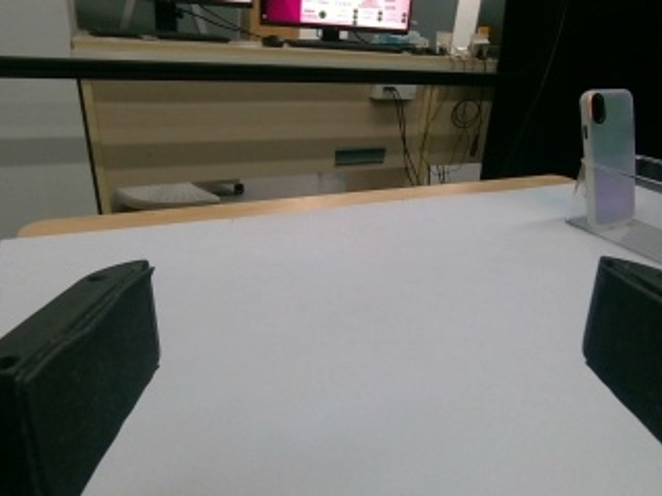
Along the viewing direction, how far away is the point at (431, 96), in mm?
Close to 1685 millimetres.

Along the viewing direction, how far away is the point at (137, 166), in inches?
It's about 54.8 inches away.

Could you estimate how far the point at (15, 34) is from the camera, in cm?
Close to 108.2 centimetres.

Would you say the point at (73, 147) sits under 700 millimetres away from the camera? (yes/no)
No.

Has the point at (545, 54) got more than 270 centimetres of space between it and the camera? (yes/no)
No.

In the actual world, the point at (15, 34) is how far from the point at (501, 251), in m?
Somewhere around 1.260 metres.

